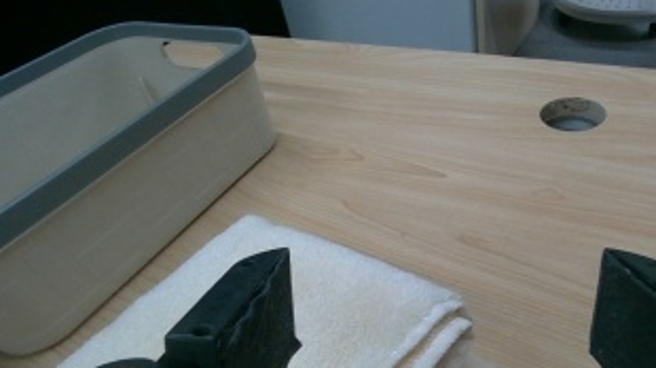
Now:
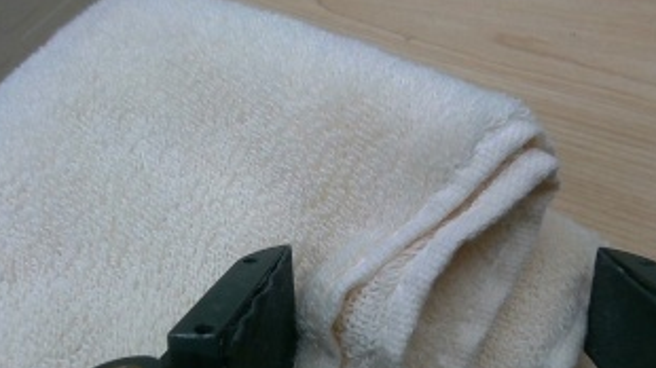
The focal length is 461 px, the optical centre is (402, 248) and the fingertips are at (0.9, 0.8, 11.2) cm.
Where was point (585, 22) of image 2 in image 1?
[514, 229]
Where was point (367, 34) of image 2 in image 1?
[376, 233]
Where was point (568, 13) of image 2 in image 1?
[504, 223]
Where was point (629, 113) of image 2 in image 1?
[537, 293]
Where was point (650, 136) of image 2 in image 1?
[548, 308]
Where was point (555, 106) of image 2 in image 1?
[493, 286]
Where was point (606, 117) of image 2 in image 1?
[523, 295]
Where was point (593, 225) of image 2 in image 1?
[509, 364]
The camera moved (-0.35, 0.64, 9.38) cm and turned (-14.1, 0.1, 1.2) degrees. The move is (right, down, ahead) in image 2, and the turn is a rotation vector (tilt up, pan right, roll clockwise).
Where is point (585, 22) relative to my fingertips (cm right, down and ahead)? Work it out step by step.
Same point in image 1: (514, 229)
Lens distortion: small
Corrected for the turn = (514, 229) rotated by (14.1, -0.1, -1.2) degrees = (516, 109)
Shift in y = 109 - 22 = 87 px
Pixels from centre = 109 - 248 = -139 px
Depth = (focal length * move down - pixels from centre * move ahead) / shift = (461 * 0.64 - (-139) * 9.38) / 87 = (295.04 - (-1303.82)) / 87 = 1598.86 / 87 = 18.4 cm
Right of the camera = (x - centre x) * depth / focal length = (585 - 402) * 18.4 / 461 = 7.3 cm
Down from the camera = (y - centre y) * depth / focal length = (22 - 248) * 18.4 / 461 = -9.0 cm
From the fingertips = (right, down, depth) - fingertips = (7.3, -9.0, 18.4) - (0.9, 0.8, 11.2) = (6.4, -9.8, 7.2) cm
If I closed now, would that point be between the fingertips? no
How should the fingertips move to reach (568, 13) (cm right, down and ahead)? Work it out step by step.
Same point in image 1: (504, 223)
Lens distortion: small
Corrected for the turn = (504, 223) rotated by (14.1, -0.1, -1.2) degrees = (506, 103)
Shift in y = 103 - 13 = 90 px
Pixels from centre = 103 - 248 = -145 px
Depth = (focal length * move down - pixels from centre * move ahead) / shift = (461 * 0.64 - (-145) * 9.38) / 90 = (295.04 - (-1360.1)) / 90 = 1655.14 / 90 = 18.4 cm
Right of the camera = (x - centre x) * depth / focal length = (568 - 402) * 18.4 / 461 = 6.6 cm
Down from the camera = (y - centre y) * depth / focal length = (13 - 248) * 18.4 / 461 = -9.4 cm
From the fingertips = (right, down, depth) - fingertips = (6.6, -9.4, 18.4) - (0.9, 0.8, 11.2) = (5.7, -10.2, 7.2) cm
If I closed now, would that point be between the fingertips? no
